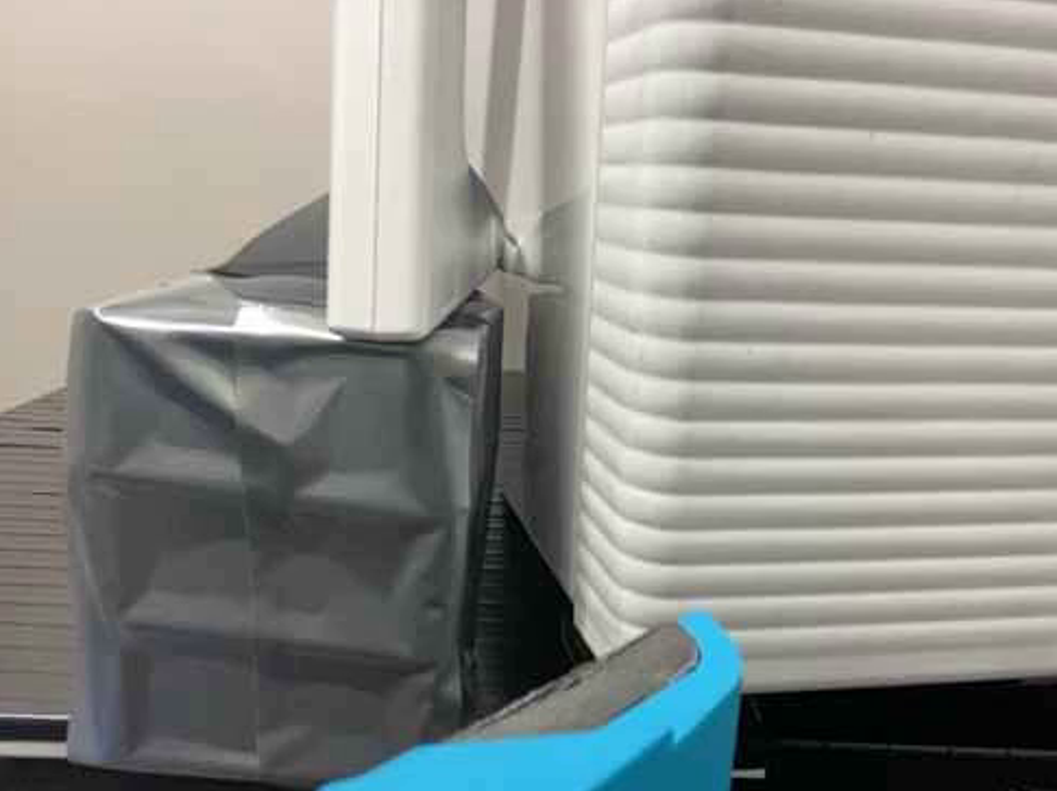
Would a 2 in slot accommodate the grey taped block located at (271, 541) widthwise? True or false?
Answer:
False.
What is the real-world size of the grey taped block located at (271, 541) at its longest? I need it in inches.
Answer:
It's 5.7 in long.
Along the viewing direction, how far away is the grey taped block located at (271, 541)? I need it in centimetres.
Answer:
About 21.1 cm from the camera.
